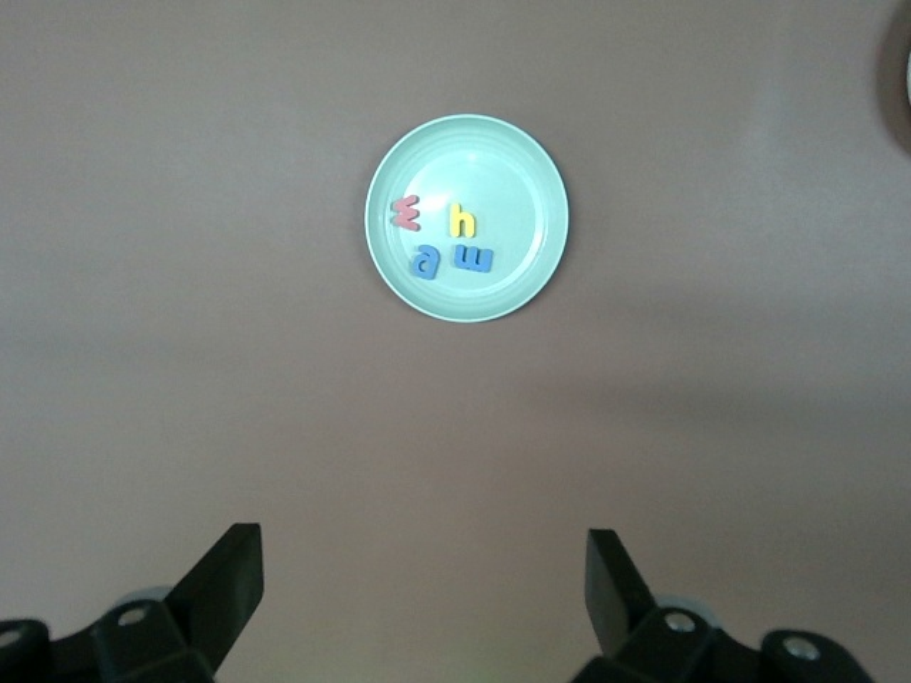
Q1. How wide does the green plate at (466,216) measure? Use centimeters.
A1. 19.9 centimeters.

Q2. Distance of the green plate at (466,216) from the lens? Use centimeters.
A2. 55.4 centimeters.

